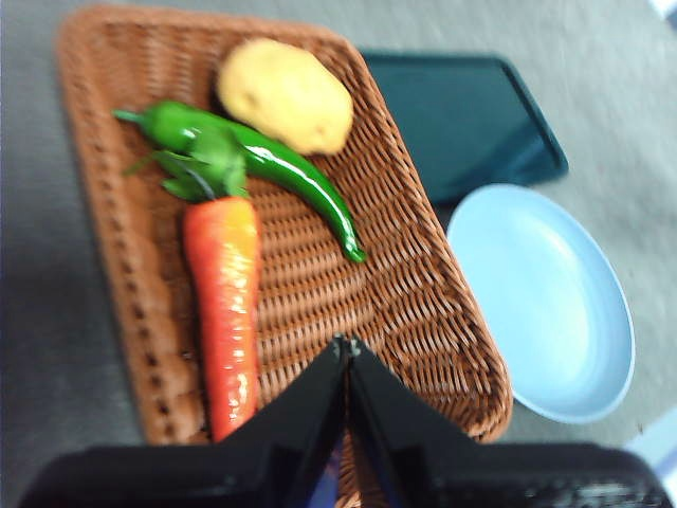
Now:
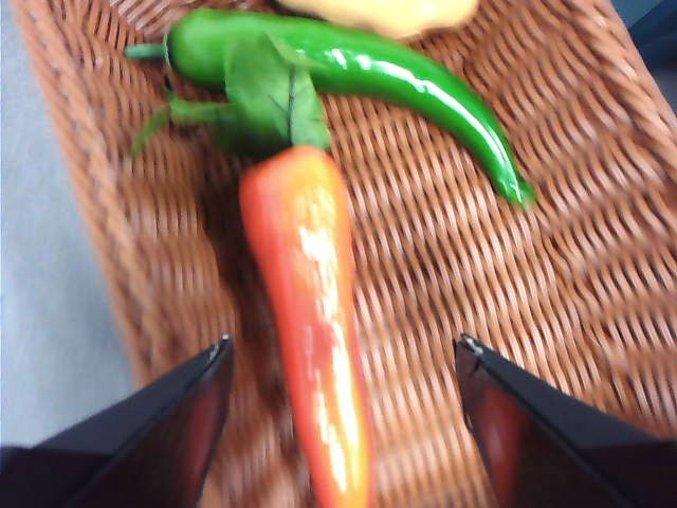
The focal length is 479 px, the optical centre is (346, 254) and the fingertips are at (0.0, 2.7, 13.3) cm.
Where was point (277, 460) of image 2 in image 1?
[186, 398]
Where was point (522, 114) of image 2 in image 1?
[361, 211]
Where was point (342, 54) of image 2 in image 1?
[263, 152]
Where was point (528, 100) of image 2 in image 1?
[365, 203]
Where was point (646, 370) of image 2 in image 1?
[421, 367]
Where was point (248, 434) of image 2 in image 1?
[170, 377]
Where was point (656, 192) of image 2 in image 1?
[429, 260]
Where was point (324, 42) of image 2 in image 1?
[254, 142]
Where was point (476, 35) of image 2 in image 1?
[339, 162]
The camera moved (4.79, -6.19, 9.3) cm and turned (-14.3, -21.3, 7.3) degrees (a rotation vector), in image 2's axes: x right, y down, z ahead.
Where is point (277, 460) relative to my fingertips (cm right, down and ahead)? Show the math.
Same point in image 1: (186, 398)
Lens distortion: small
Corrected for the turn = (186, 398) rotated by (14.3, 21.3, -7.3) degrees = (383, 276)
Disparity in y = 276 - 460 = -184 px
Pixels from centre = 276 - 254 = 22 px
Depth = (focal length * move down - pixels from centre * move ahead) / disparity = (479 * (-6.19) - 22 * 9.3) / (-184) = (-2965.01 - 204.6) / (-184) = -3169.61 / (-184) = 17.2 cm
Right of the camera = (x - centre x) * depth / focal length = (277 - 346) * 17.2 / 479 = -2.5 cm
Down from the camera = (y - centre y) * depth / focal length = (460 - 254) * 17.2 / 479 = 7.4 cm
Offset = (right, down, depth) - fingertips = (-2.5, 7.4, 17.2) - (0.0, 2.7, 13.3) = (-2.5, 4.7, 3.9) cm
Between the fingers? no
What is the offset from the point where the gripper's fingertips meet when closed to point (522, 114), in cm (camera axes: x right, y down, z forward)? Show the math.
Same point in image 1: (361, 211)
Lens distortion: small
Corrected for the turn = (361, 211) rotated by (14.3, 21.3, -7.3) degrees = (542, 60)
Disparity in y = 60 - 114 = -54 px
Pixels from centre = 60 - 254 = -194 px
Depth = (focal length * move down - pixels from centre * move ahead) / disparity = (479 * (-6.19) - (-194) * 9.3) / (-54) = (-2965.01 - (-1804.2)) / (-54) = -1160.81 / (-54) = 21.5 cm
Right of the camera = (x - centre x) * depth / focal length = (522 - 346) * 21.5 / 479 = 7.9 cm
Down from the camera = (y - centre y) * depth / focal length = (114 - 254) * 21.5 / 479 = -6.3 cm
Offset = (right, down, depth) - fingertips = (7.9, -6.3, 21.5) - (0.0, 2.7, 13.3) = (7.9, -9.0, 8.2) cm
Between the fingers? no
